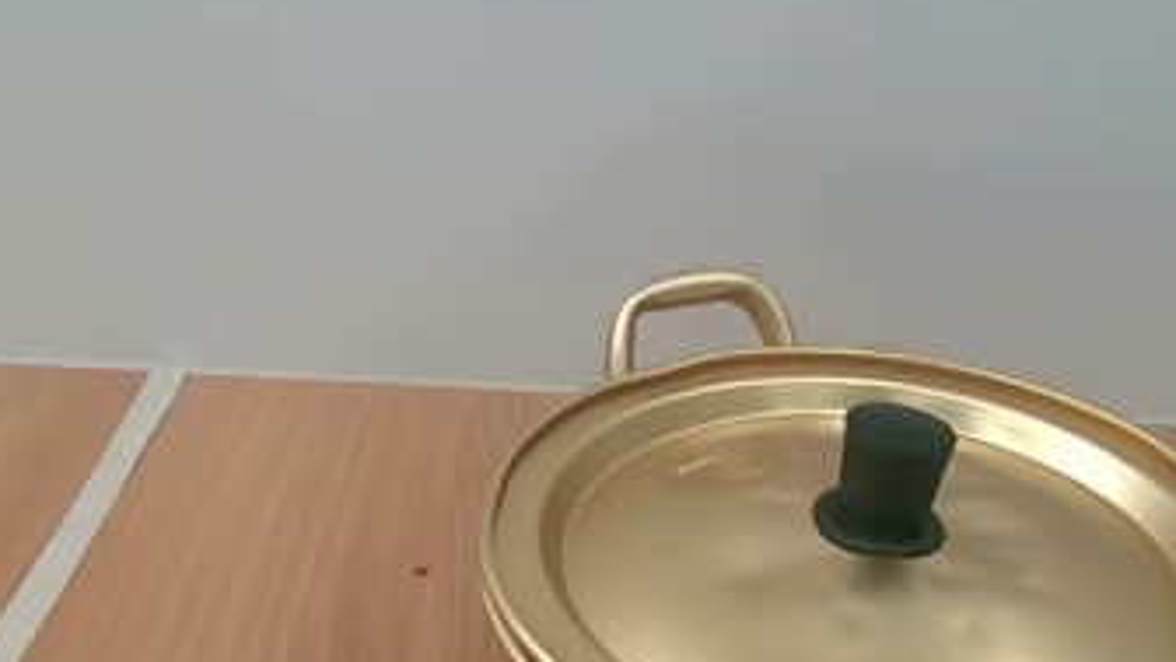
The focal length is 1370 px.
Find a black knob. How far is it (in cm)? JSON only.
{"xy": [880, 513], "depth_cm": 27.6}
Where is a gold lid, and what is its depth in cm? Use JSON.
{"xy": [1104, 628], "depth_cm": 26.9}
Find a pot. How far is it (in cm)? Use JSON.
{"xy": [901, 653], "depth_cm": 25.5}
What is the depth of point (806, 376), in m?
0.352
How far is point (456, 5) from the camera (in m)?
0.429
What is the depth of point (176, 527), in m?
0.412
